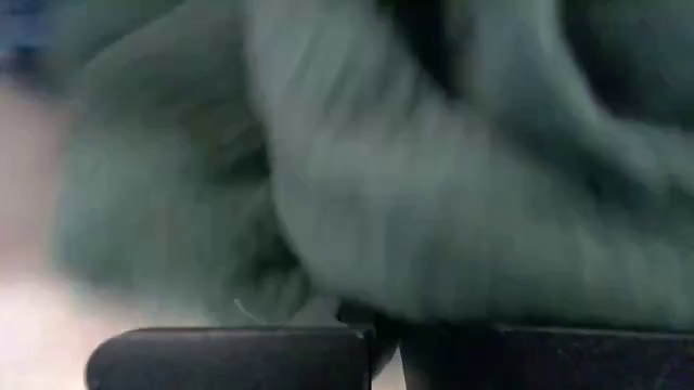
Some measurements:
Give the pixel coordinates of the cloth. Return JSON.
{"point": [358, 298]}
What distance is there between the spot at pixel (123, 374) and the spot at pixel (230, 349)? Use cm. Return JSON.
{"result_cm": 1.1}
